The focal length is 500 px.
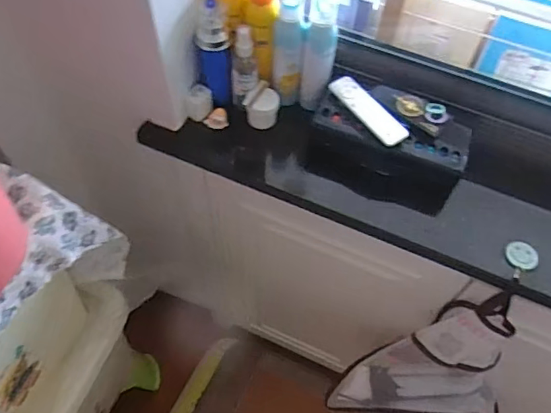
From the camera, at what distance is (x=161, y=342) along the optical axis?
1420 mm

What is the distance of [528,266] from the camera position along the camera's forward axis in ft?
2.149

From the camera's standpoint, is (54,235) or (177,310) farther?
(177,310)

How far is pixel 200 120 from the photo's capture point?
776 mm

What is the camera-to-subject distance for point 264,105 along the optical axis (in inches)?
29.28

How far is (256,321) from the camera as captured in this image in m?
1.312

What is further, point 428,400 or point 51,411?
point 428,400

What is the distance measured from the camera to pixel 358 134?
70.6cm

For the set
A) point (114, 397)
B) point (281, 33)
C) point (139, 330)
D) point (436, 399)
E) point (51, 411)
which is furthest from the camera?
point (139, 330)

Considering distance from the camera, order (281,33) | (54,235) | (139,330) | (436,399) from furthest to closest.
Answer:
(139,330)
(436,399)
(281,33)
(54,235)

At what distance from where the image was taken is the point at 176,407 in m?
1.400

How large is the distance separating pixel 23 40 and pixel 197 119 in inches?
11.98

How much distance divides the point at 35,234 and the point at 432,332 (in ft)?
1.882

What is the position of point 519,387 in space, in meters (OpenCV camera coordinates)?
(0.602, 0.446, 1.239)

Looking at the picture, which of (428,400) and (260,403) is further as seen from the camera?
(260,403)

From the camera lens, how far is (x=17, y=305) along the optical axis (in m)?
0.583

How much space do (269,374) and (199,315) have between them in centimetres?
25.9

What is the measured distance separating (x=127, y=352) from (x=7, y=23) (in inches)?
28.50

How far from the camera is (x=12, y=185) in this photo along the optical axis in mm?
620

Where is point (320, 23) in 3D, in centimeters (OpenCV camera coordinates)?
(6.0, -24.1, 66.4)

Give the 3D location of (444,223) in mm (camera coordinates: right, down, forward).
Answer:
(236, 24, 703)

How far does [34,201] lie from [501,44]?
770 mm

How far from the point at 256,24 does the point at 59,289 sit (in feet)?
1.705
